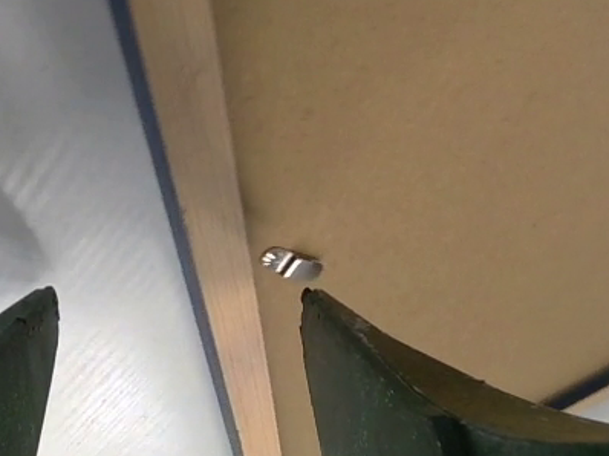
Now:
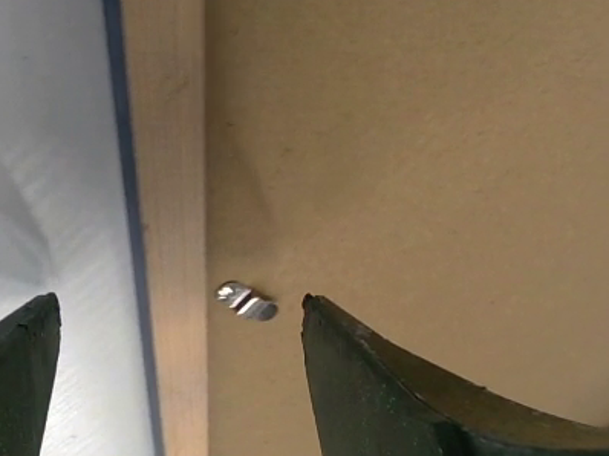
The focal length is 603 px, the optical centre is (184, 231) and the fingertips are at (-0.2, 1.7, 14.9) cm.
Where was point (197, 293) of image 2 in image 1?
[243, 263]
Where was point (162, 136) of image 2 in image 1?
[187, 121]
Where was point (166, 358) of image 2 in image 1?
[221, 330]
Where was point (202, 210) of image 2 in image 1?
[236, 184]
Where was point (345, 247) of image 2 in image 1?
[379, 196]
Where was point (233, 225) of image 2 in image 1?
[266, 194]
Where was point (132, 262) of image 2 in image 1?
[175, 243]
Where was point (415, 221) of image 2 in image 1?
[446, 158]
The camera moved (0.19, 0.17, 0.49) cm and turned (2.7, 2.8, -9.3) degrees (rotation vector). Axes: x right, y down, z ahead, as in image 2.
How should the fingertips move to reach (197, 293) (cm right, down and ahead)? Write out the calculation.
In image 1: (243, 263)
Lens distortion: small
With the camera's turn undone = (243, 263) rotated by (-2.7, -2.8, 9.3) degrees = (205, 298)
Disparity in x = 205 - 197 = 8 px, too small to triangulate
Depth by eye ≈ 16.5 cm
Right of the camera = (x - centre x) × depth / focal length = (197 - 184) × 16.5 / 603 = 0.4 cm
Down from the camera = (y - centre y) × depth / focal length = (293 - 231) × 16.5 / 603 = 1.7 cm
Offset = (right, down, depth) - fingertips = (0.4, 1.7, 16.5) - (-0.2, 1.7, 14.9) = (0.6, 0.0, 1.6) cm
Between the fingers? maybe
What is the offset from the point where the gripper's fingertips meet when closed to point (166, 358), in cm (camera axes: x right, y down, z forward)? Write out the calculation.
In image 1: (221, 330)
Lens distortion: small
With the camera's turn undone = (221, 330) rotated by (-2.7, -2.8, 9.3) degrees = (173, 362)
Disparity in x = 173 - 166 = 7 px, too small to triangulate
Depth by eye ≈ 17.8 cm
Right of the camera = (x - centre x) × depth / focal length = (166 - 184) × 17.8 / 603 = -0.5 cm
Down from the camera = (y - centre y) × depth / focal length = (358 - 231) × 17.8 / 603 = 3.7 cm
Offset = (right, down, depth) - fingertips = (-0.5, 3.7, 17.8) - (-0.2, 1.7, 14.9) = (-0.3, 2.0, 2.9) cm
Between the fingers? no
